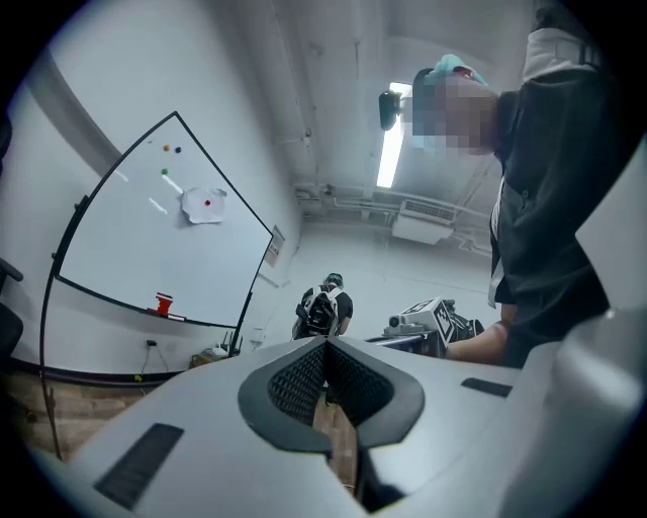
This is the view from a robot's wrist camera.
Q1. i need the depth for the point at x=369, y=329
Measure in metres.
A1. 2.346 m

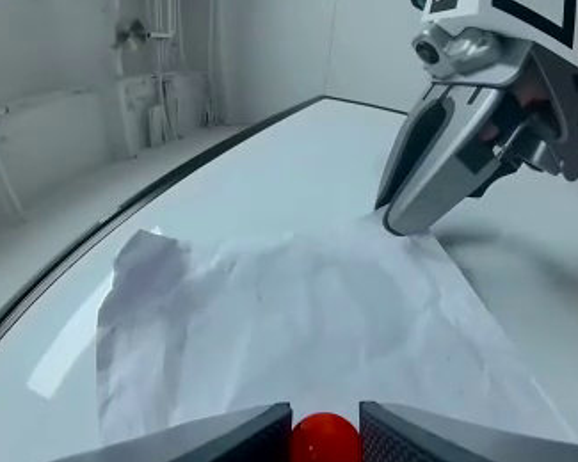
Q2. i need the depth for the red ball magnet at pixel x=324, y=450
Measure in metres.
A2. 0.087 m

